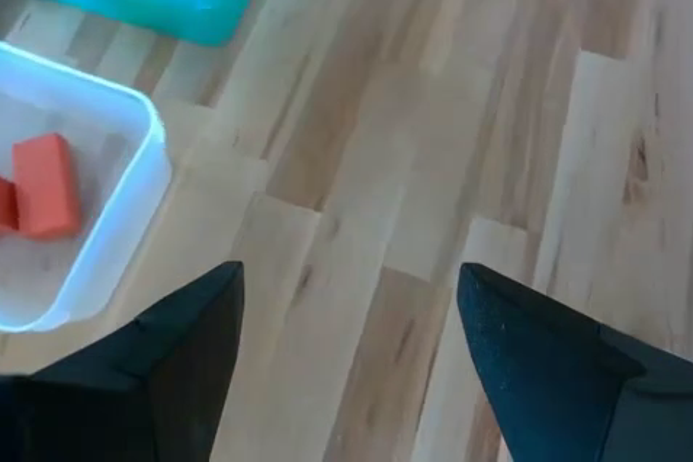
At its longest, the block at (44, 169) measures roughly 2.4 inches.
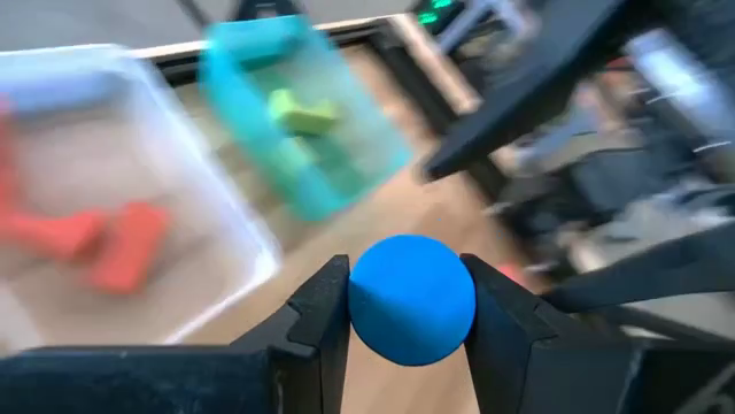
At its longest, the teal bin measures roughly 7.9 inches.
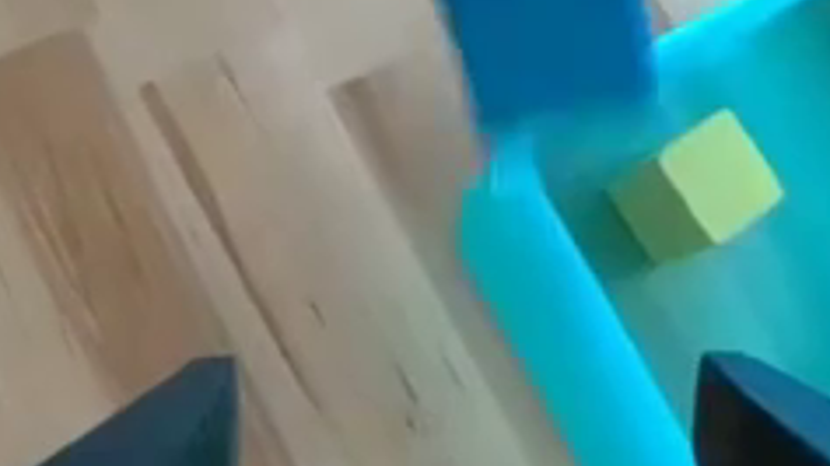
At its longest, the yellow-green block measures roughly 1.6 inches.
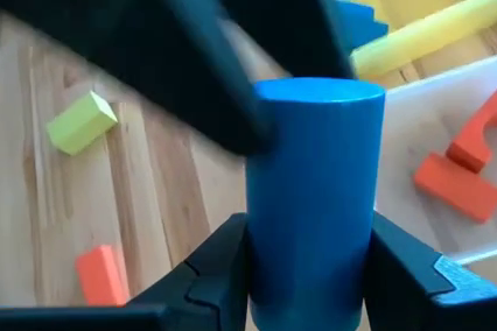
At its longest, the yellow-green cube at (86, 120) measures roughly 2.7 inches.
